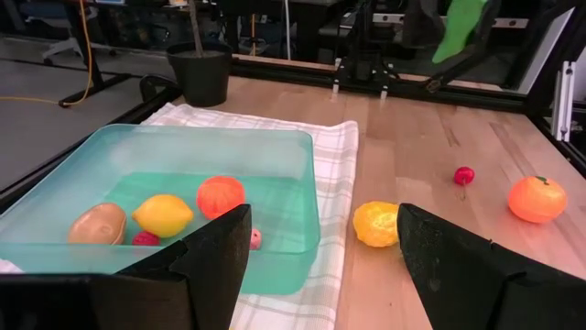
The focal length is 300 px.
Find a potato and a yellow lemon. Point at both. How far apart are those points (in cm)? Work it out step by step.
Potato: pixel (97, 225), depth: about 26.1 cm
Yellow lemon: pixel (164, 215), depth: about 28.2 cm
Offset across the image: about 5.1 cm
Depth offset = 28.2 - 26.1 = 2.1 cm
Distance = sqrt(offset across the image^2 + depth offset^2) = sqrt(5.1^2 + 2.1^2) = 5.5 cm
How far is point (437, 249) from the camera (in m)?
0.08
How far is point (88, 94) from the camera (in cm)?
242.1
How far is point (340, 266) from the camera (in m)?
0.28
